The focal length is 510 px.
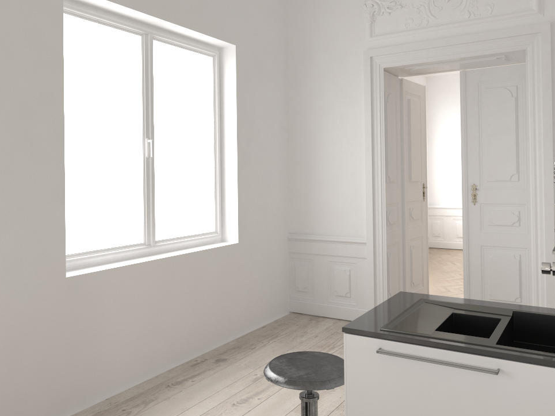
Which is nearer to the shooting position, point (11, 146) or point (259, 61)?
point (11, 146)

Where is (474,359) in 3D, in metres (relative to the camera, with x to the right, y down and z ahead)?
(0.60, 0.46, 1.58)

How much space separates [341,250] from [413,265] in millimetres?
936

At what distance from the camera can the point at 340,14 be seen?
16.0 ft

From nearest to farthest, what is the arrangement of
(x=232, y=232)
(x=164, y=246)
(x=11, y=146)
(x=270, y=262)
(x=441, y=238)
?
(x=11, y=146) → (x=164, y=246) → (x=232, y=232) → (x=270, y=262) → (x=441, y=238)

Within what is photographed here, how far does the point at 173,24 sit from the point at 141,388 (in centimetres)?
264

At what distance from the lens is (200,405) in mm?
3243

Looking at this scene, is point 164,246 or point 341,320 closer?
point 164,246

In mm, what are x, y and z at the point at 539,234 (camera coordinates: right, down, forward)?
(2087, 206, 4074)

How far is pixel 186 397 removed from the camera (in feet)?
11.0

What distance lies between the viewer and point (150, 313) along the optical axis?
3696 mm

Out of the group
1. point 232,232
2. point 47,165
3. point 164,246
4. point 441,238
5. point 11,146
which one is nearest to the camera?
point 11,146

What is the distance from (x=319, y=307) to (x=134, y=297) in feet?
7.11

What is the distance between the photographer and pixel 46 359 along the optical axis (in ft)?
9.89

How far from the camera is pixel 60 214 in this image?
304 cm

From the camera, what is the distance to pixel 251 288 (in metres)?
4.76

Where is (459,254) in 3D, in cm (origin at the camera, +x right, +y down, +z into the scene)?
(317, 80, 897)

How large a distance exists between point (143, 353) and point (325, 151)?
2541 mm

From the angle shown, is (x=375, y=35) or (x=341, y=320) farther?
(x=341, y=320)

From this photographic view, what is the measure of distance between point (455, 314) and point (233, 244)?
2.73 m

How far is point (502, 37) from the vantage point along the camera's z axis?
13.4 feet

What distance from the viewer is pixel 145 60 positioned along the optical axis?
12.4ft

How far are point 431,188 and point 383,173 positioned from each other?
17.5ft
